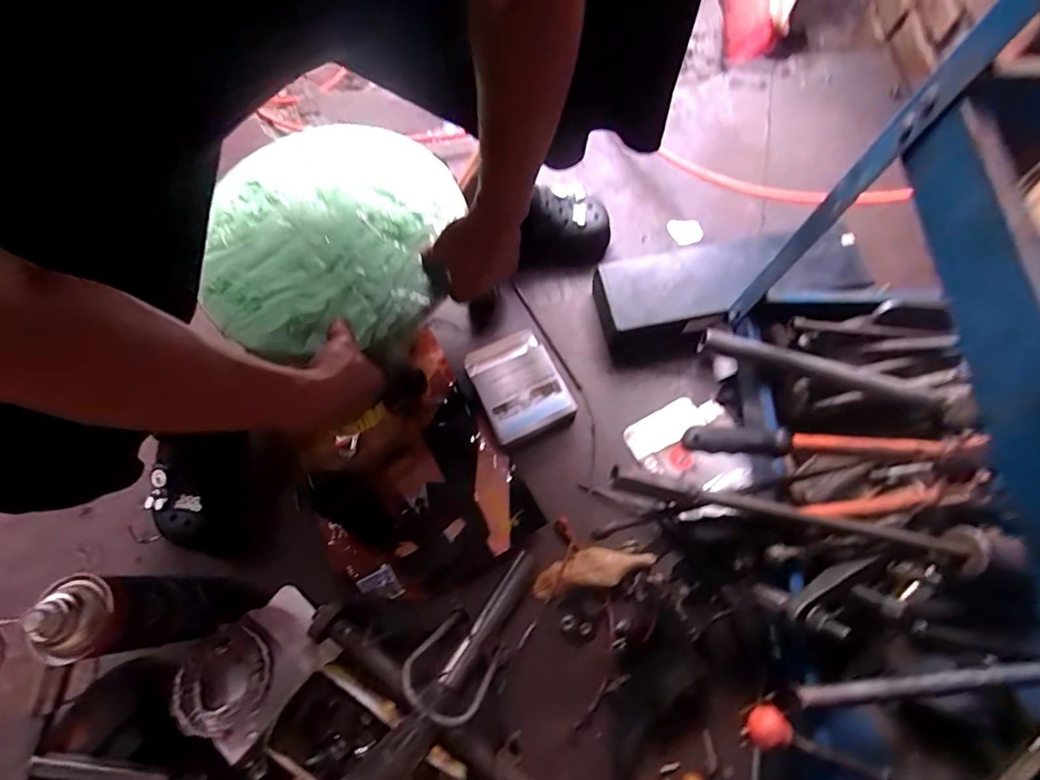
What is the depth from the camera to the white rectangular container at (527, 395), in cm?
66.4
